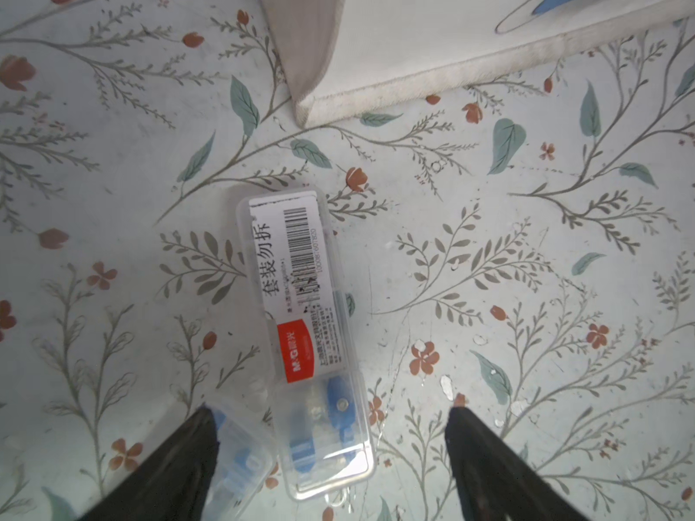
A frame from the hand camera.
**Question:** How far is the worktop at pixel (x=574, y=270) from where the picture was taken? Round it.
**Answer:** Somewhere near 7 inches.

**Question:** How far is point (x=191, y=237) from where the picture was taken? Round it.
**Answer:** Somewhere near 5 inches.

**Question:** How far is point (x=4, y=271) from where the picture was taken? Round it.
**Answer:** Somewhere near 5 inches.

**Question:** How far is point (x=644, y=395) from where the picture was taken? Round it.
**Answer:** Somewhere near 7 inches.

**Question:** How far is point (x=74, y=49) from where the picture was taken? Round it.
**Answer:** Somewhere near 5 inches.

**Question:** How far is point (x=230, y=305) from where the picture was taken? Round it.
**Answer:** Somewhere near 5 inches.

